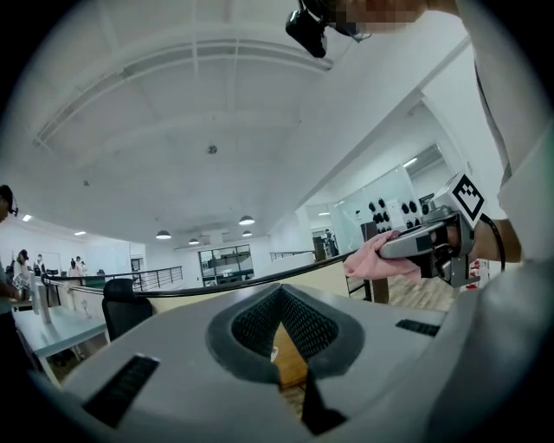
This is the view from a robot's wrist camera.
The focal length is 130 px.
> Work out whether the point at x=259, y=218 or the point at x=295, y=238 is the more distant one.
point at x=259, y=218
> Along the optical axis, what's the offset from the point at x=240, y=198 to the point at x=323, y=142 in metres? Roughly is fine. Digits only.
-3.0
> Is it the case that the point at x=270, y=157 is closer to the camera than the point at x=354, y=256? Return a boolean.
false
